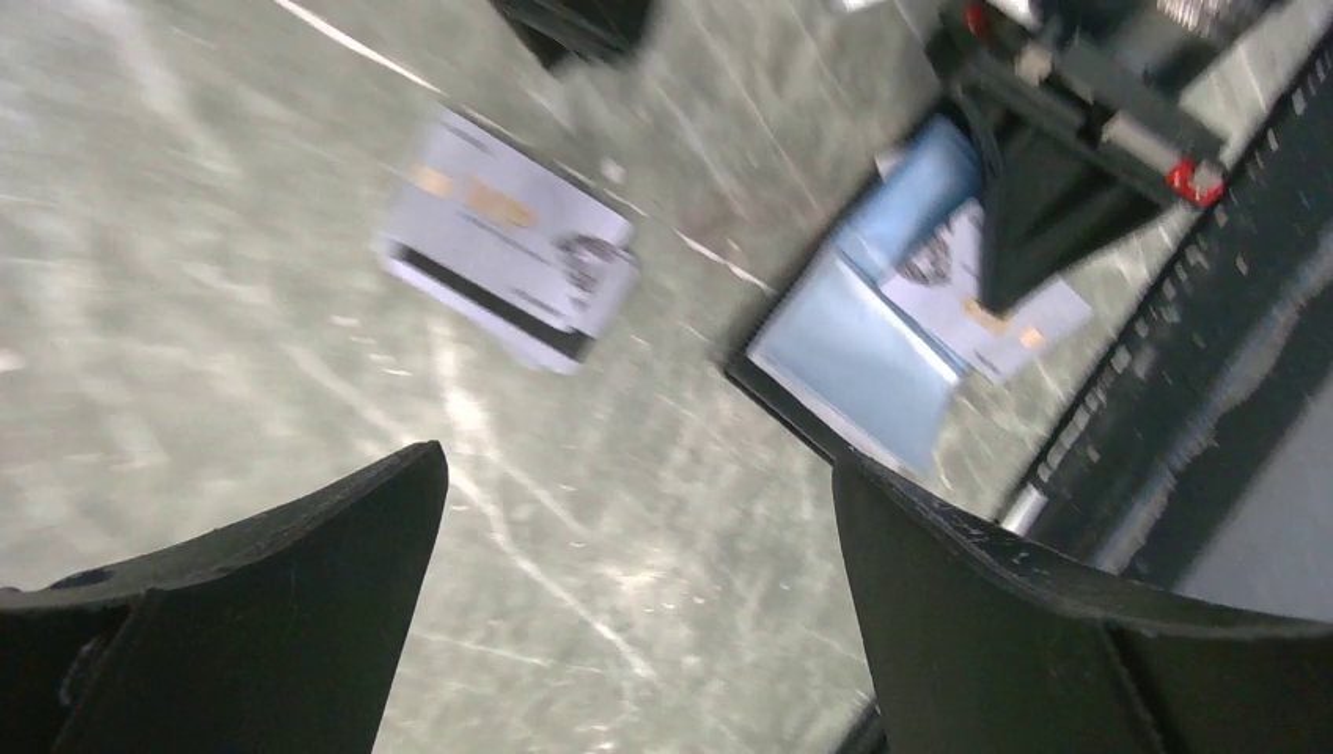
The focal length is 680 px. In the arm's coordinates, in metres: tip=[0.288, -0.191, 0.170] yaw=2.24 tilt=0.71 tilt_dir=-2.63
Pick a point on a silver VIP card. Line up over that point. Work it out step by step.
Silver VIP card: at (502, 239)
Spot straight below the gripper: (604, 352)
Offset right in the picture ≈ -0.043 m
Offset up in the picture ≈ 0.049 m
Picture right, in the arm's axes = (cos(yaw), sin(yaw)) = (cos(2.24), sin(2.24)) = (-0.620, 0.784)
Picture up, in the arm's axes = (-sin(yaw), cos(yaw)) = (-0.784, -0.620)
Move = offset right * picture right + offset up * picture up = -0.043 * (-0.620, 0.784) + 0.049 * (-0.784, -0.620) = (-0.012, -0.064) m
New position = tip + move = (0.288, -0.191) + (-0.012, -0.064) = (0.276, -0.255) m
Distance to move = sqrt((-0.012)^2 + (-0.064)^2) = 0.065 m
Lined up to begin with (within 0.02 m)? 0.065 >= 0.02, so no
